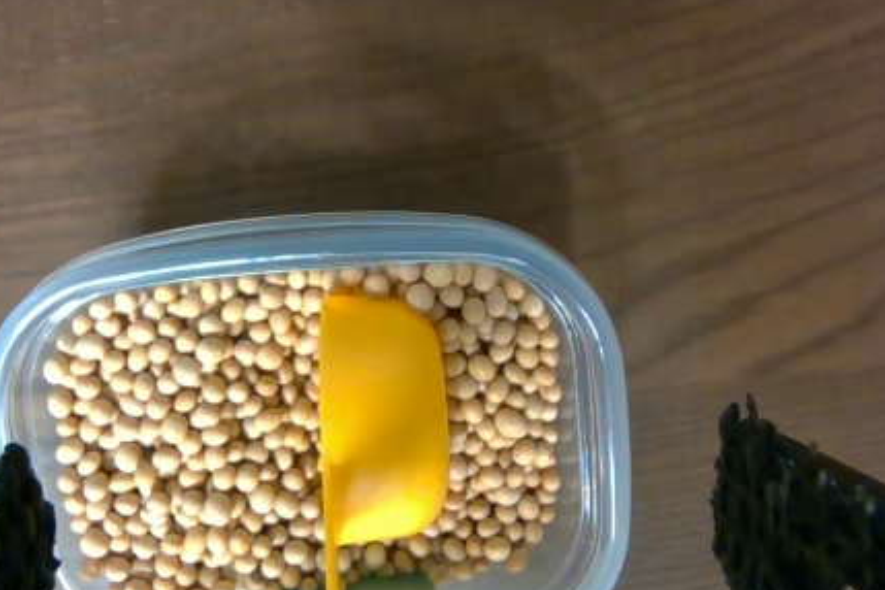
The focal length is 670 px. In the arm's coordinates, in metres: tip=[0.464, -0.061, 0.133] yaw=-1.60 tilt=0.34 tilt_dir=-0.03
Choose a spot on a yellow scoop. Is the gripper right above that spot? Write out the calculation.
Yellow scoop: at (382, 374)
Going straight down, the gripper lands at: (361, 376)
Gap right in the image: about 0.005 m
Gap up in the image: about 0.000 m
Image right, in the arm's axes = (cos(yaw), sin(yaw)) = (cos(-1.60), sin(-1.60)) = (-0.029, -1.000)
Image up, in the arm's axes = (-sin(yaw), cos(yaw)) = (1.000, -0.029)
Move = gap right * image right + gap up * image up = 0.005 * (-0.029, -1.000) + 0.000 * (1.000, -0.029) = (0.000, -0.005) m
Target = tip + move = (0.464, -0.061) + (0.000, -0.005) = (0.464, -0.066) m
Length of the move = sqrt(0.000^2 + (-0.005)^2) = 0.005 m
Lined up (within 0.02 m)? 0.005 < 0.02, so yes
